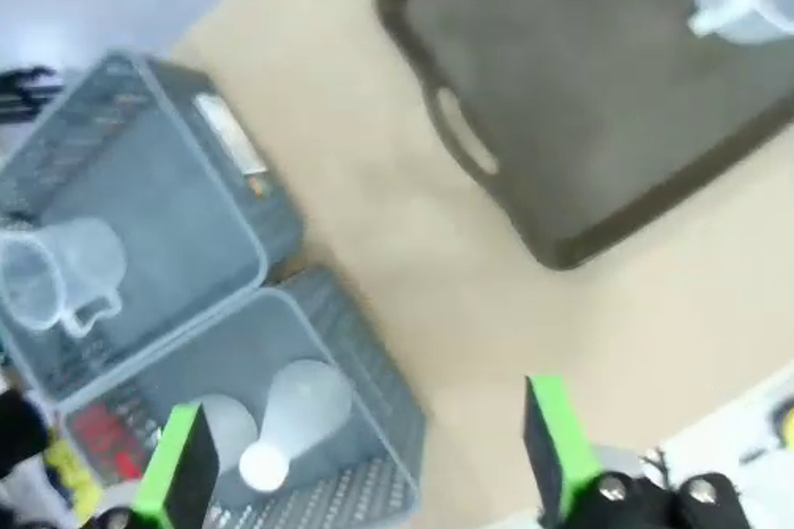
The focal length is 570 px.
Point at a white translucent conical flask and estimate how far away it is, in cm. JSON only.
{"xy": [311, 393], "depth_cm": 52.7}
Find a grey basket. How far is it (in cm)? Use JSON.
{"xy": [125, 150], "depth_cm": 57.4}
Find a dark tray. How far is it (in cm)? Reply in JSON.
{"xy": [578, 98], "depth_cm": 43.4}
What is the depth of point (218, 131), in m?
0.475
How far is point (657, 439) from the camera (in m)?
0.475
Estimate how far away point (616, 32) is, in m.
0.410
